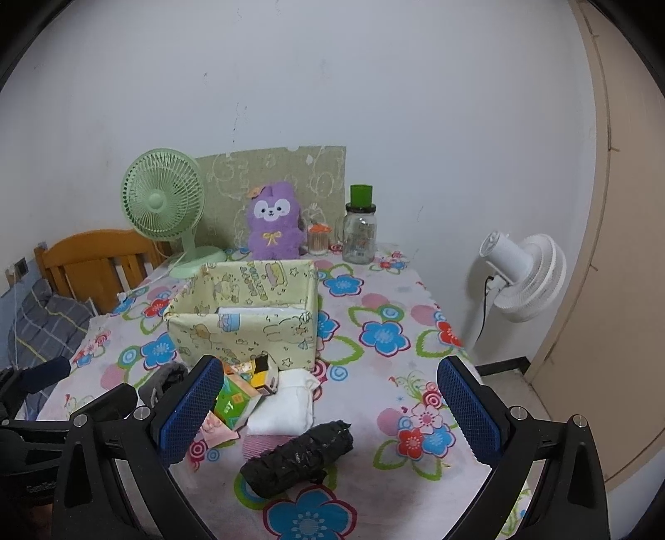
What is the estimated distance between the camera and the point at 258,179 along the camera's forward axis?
2.113 ft

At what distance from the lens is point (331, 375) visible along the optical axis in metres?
0.328

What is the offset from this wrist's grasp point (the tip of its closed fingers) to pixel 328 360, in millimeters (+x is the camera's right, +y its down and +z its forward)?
(-4, 71, 224)

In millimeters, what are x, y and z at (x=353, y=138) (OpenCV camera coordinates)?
(60, -387, 600)

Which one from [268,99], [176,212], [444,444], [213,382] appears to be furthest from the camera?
[268,99]

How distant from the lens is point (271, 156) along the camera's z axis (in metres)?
0.615

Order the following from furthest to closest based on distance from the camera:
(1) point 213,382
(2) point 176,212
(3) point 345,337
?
1. (2) point 176,212
2. (3) point 345,337
3. (1) point 213,382

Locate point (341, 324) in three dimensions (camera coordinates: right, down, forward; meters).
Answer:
(0.018, 0.067, 0.424)

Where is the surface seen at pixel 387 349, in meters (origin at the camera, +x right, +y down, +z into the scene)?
(0.086, 0.098, 0.369)

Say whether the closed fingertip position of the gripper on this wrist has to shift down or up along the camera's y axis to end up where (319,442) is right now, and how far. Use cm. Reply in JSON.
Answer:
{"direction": "down", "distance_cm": 11.7}

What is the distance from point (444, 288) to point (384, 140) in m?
0.530

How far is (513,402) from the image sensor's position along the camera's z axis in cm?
96.1

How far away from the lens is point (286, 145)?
60.2 centimetres

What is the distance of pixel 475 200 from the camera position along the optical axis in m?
0.682

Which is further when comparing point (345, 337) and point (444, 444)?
point (345, 337)

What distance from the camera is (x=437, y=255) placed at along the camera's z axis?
77.2cm

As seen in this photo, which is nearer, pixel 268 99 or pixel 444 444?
pixel 444 444

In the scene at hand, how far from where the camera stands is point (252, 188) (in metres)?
0.655

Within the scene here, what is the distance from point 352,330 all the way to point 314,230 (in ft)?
0.975

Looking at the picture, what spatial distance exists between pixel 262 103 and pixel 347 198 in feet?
1.188

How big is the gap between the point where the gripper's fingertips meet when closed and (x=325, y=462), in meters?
0.153

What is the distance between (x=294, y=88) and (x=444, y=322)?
2.168 ft

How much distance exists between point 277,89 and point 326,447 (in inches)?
29.53

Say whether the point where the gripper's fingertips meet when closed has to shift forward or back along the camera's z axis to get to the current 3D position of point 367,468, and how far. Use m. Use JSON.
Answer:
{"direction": "forward", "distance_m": 0.083}

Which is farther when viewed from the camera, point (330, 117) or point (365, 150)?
point (365, 150)

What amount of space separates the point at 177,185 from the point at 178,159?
0.055m

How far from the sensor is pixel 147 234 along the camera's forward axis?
480 mm
